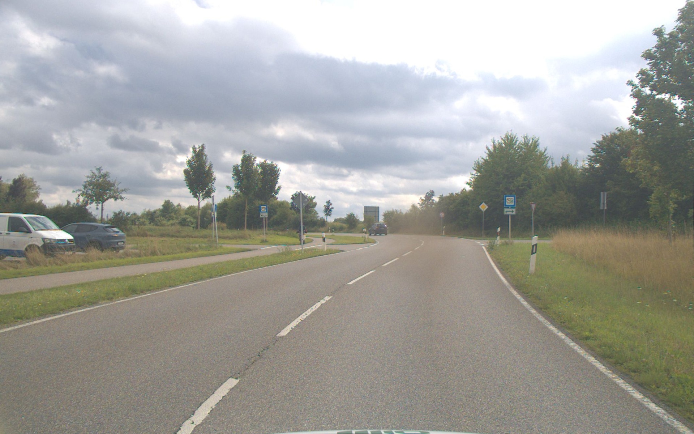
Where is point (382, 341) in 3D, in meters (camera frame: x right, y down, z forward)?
(0.38, 1.51, 7.21)

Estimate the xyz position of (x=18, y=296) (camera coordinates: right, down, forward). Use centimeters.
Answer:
(-726, 172, 1270)

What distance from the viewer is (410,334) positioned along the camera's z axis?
7687 mm

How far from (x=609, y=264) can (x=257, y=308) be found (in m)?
12.7

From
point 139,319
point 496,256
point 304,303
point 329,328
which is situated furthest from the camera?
point 496,256

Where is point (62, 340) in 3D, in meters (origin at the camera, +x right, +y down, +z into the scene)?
(-3.55, 1.48, 7.16)

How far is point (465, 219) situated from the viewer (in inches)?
2766

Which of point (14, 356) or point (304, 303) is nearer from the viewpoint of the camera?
point (14, 356)

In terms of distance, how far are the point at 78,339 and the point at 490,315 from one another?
5.91 m

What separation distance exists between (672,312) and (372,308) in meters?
5.41

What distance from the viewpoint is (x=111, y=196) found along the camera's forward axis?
1910 inches

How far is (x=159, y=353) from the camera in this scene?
6.33 m

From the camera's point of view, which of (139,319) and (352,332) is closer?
(352,332)

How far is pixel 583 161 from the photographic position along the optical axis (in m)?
51.6

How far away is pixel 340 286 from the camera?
1274cm

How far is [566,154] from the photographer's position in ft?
175

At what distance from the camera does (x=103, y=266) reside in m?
21.7

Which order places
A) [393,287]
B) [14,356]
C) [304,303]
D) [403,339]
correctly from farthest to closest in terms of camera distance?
1. [393,287]
2. [304,303]
3. [403,339]
4. [14,356]

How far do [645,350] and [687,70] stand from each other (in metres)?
11.5

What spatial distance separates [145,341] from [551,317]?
6.07 meters

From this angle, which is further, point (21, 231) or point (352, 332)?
point (21, 231)

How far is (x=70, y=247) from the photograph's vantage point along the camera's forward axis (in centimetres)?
2412

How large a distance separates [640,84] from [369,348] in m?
13.7
